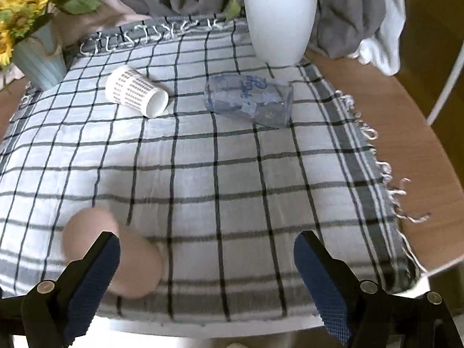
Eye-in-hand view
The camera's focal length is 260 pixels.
1. More than 9 centimetres wide: is that true of the patterned paper cup? Return a boolean.
false
2. Is the white plant pot located at x=280, y=21 or the sunflower pot located at x=37, y=55 the nearer one?
white plant pot
3. Quick one: depth of the checked cloth in cm? Number only.
31.7
